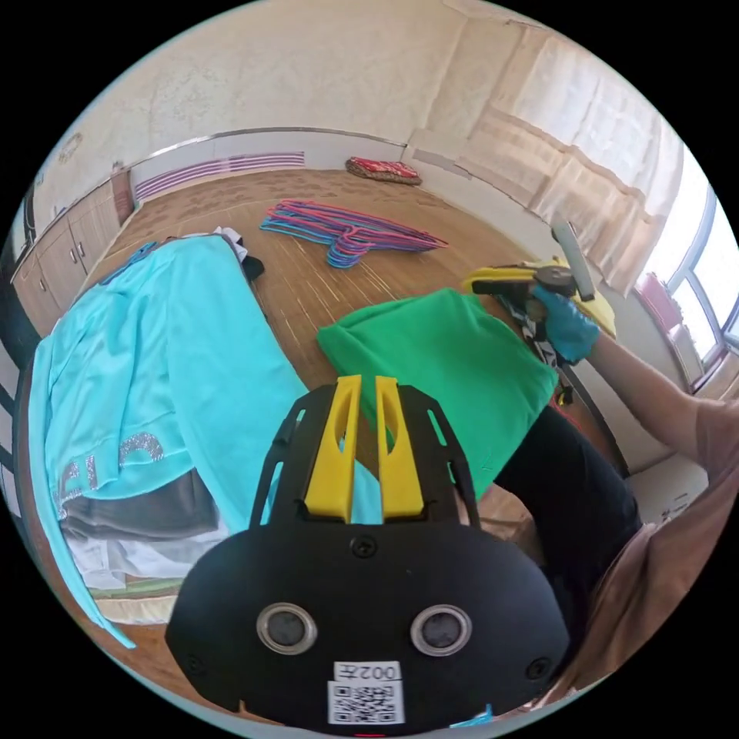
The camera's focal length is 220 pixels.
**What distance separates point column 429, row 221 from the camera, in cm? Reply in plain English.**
From where the picture was taken, point column 429, row 221 is about 83.1 centimetres away.

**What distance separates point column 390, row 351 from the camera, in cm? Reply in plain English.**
In camera coordinates, point column 390, row 351 has a depth of 27.3 centimetres.

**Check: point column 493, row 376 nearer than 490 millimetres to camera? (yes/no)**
yes

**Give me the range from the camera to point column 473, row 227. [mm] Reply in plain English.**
Looking through the camera, point column 473, row 227 is about 991 millimetres away.

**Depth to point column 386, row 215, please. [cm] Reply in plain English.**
Point column 386, row 215 is at a depth of 74.4 centimetres.

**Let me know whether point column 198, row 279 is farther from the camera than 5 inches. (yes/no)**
yes

